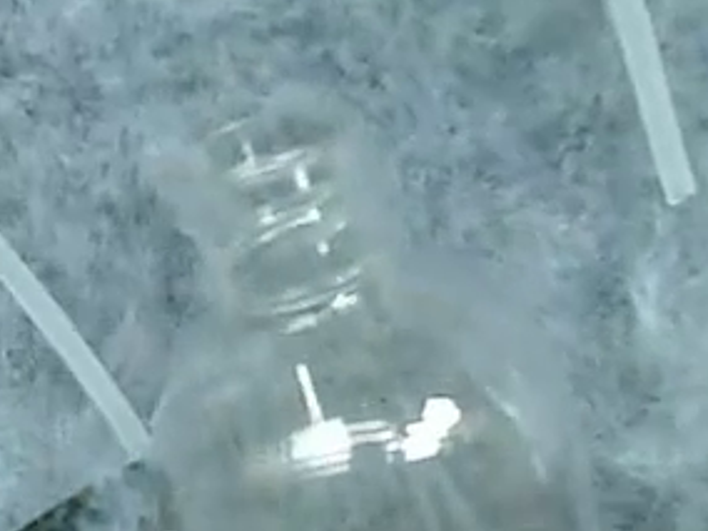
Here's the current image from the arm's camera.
Question: Check if the point at x=659, y=514 is closer to camera than the point at x=272, y=185. (yes/no)
Answer: no

Question: What distance is there between the point at x=499, y=250 and the point at x=479, y=103 (millimetres)? Digits only.
Answer: 17

Question: Determine the distance from the point at x=272, y=185 to the point at x=644, y=332. Answer in millimetres. Digits only.
Answer: 45

Question: Quick one: depth of the point at x=499, y=250 (millimetres)? Digits only.
Answer: 126

